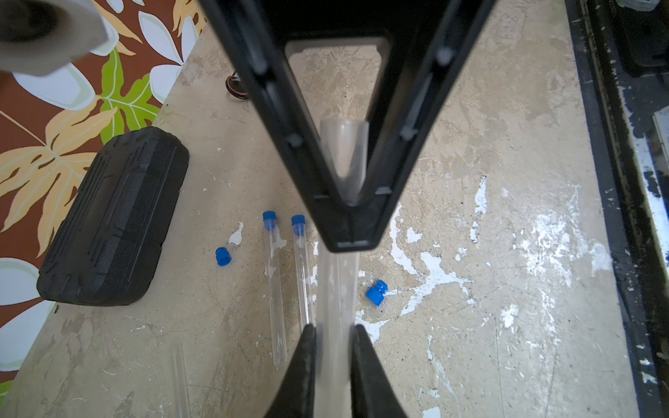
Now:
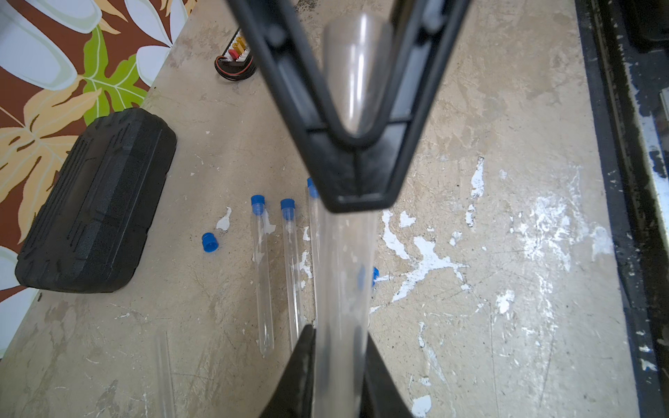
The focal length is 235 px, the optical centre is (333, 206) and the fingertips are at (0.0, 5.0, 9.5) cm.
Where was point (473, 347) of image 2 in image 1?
[480, 360]
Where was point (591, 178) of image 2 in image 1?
[589, 197]
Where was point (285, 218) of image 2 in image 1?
[296, 233]
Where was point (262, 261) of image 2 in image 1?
[274, 275]
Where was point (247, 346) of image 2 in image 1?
[261, 358]
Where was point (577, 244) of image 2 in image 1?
[577, 260]
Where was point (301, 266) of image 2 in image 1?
[312, 281]
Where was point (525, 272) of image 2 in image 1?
[528, 287]
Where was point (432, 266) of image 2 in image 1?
[439, 281]
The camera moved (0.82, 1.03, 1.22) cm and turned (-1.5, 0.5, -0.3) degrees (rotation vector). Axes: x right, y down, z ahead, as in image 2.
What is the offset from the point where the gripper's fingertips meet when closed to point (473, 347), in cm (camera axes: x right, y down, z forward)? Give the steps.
In image 1: (480, 360)
Lens distortion: small
Corrected for the turn = (480, 360) rotated by (1.5, -0.5, 0.3) degrees = (474, 351)
Disparity in y = 351 - 347 = 4 px, too small to triangulate
Estimated depth ~ 18.4 cm
Right of the camera ~ 11.0 cm
Down from the camera ~ 10.4 cm
Offset = (right, down, depth) - fingertips = (11.0, 10.4, 18.4) - (0.0, 5.0, 9.5) = (11.0, 5.4, 8.9) cm
Is that point where the fingertips would close? no
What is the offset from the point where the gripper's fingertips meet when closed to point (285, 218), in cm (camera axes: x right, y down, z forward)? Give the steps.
In image 1: (296, 233)
Lens distortion: small
Corrected for the turn = (296, 233) rotated by (1.5, -0.5, 0.3) degrees = (294, 227)
Disparity in x = 294 - 285 = 9 px, too small to triangulate
Estimated depth ~ 27.0 cm
Right of the camera = (x - centre x) * depth / focal length = (285 - 333) * 27.0 / 235 = -5.5 cm
Down from the camera = (y - centre y) * depth / focal length = (218 - 206) * 27.0 / 235 = 1.4 cm
Offset = (right, down, depth) - fingertips = (-5.5, 1.4, 27.0) - (0.0, 5.0, 9.5) = (-5.5, -3.6, 17.5) cm
Is that point where the fingertips would close? no
